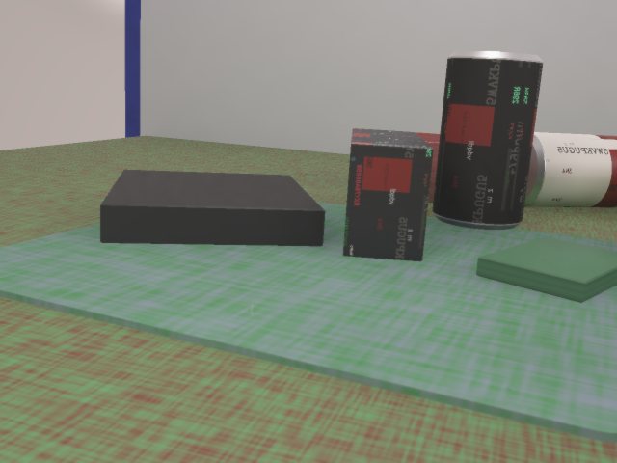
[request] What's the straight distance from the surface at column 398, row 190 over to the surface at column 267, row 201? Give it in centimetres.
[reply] Approx. 8.5 centimetres.
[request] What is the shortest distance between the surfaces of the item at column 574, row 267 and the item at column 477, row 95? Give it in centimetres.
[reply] Approx. 6.2 centimetres.
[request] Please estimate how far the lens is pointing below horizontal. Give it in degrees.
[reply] Approx. 13 degrees.
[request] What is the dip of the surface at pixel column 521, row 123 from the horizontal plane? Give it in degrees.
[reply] Approx. 90 degrees.
